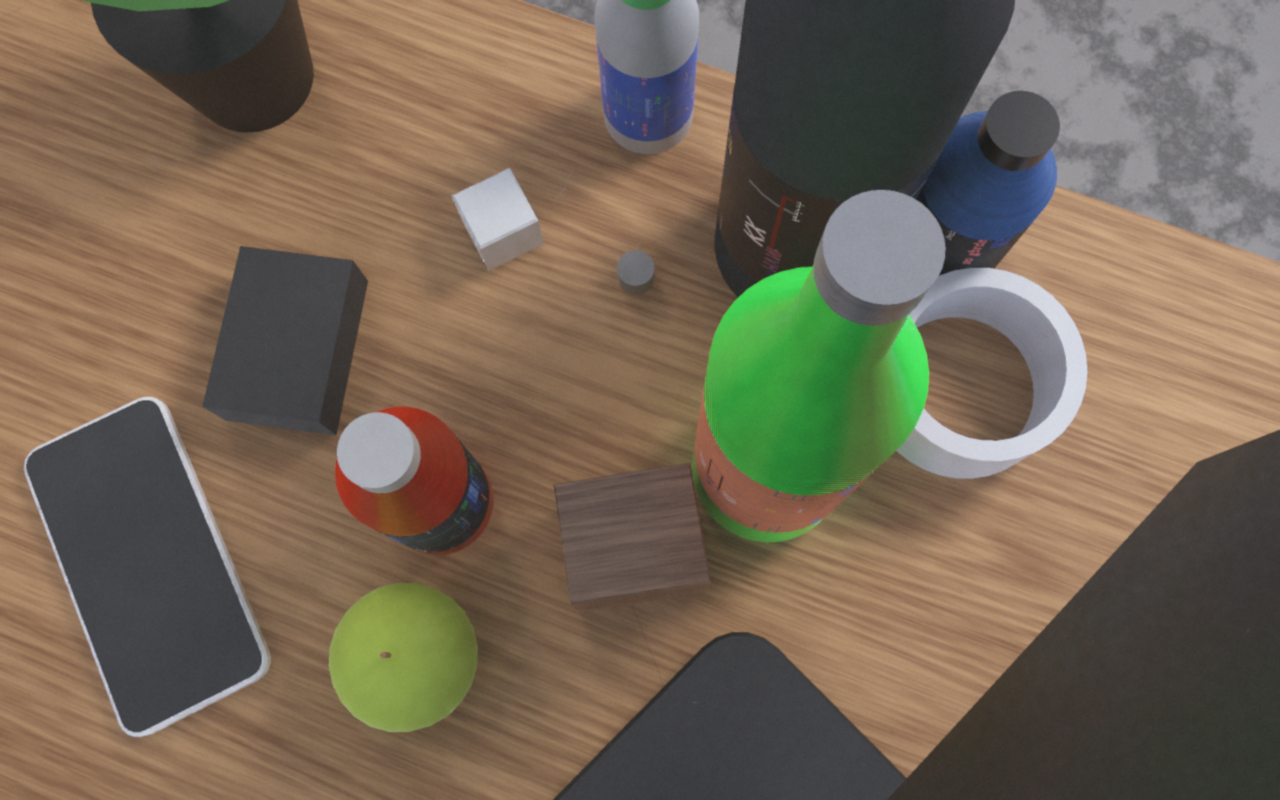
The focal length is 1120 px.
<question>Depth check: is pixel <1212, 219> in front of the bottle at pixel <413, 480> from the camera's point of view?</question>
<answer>no</answer>
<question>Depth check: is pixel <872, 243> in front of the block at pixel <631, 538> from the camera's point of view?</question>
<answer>yes</answer>
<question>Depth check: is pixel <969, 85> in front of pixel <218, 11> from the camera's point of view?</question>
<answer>yes</answer>
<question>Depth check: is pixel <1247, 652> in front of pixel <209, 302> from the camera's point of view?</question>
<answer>yes</answer>
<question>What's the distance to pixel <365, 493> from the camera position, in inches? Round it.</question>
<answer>Approximately 18 inches.</answer>
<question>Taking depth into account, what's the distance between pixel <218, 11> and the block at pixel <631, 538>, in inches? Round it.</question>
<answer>roughly 13 inches</answer>
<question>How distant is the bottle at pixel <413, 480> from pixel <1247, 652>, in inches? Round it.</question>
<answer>Close to 12 inches.</answer>
